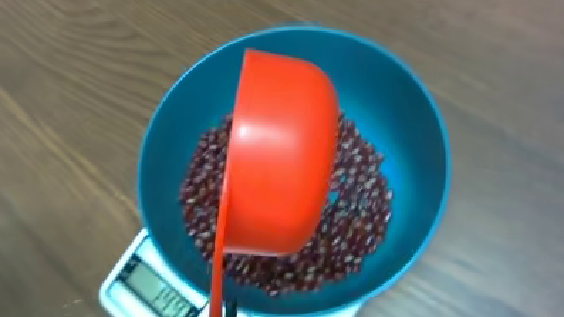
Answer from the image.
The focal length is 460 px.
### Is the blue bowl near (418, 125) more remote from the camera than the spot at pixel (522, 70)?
No.

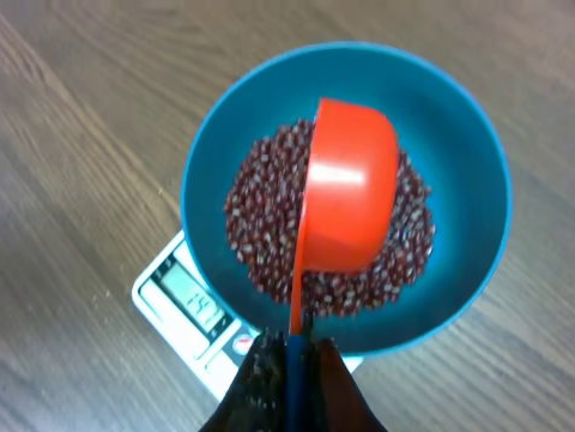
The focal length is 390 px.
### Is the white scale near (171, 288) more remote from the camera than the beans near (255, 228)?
Yes.

